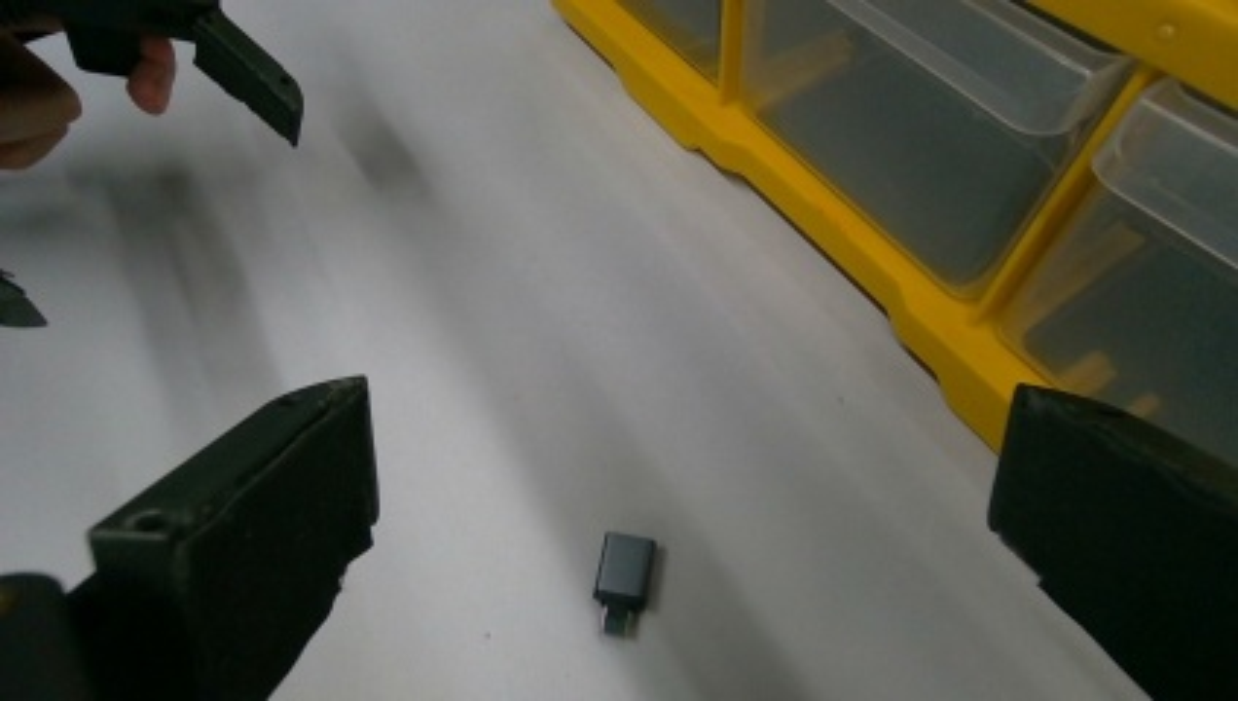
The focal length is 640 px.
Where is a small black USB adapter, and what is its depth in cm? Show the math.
Location: (626, 568)
Edges: (613, 635), (631, 537)
Size in the image = sqrt((631 - 613)^2 + (635 - 537)^2) = 100 px
Actual size ≈ 2.6 cm
Distance from the camera = focal length * actual size / size in the image = 640 * 2.6 / 100 = 16.6 cm
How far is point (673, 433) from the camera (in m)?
0.203
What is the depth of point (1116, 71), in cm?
11.6
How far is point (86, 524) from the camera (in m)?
0.203
